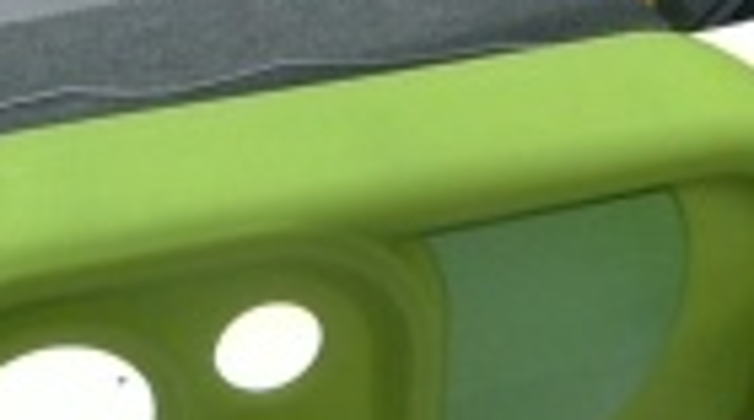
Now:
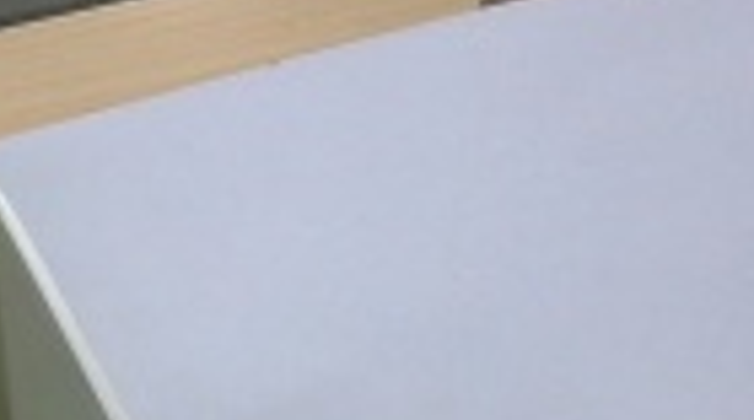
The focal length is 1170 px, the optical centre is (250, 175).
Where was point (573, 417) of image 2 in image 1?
out of view
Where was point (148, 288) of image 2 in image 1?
out of view
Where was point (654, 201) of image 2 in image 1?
out of view
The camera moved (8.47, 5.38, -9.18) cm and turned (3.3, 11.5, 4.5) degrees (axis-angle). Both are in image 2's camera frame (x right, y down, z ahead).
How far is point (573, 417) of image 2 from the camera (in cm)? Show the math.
Same point in image 1: out of view, so can't triangulate
Depth by eye: about 31.2 cm
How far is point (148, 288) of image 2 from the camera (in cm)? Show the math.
Same point in image 1: out of view, so can't triangulate
Depth by eye: about 33.9 cm
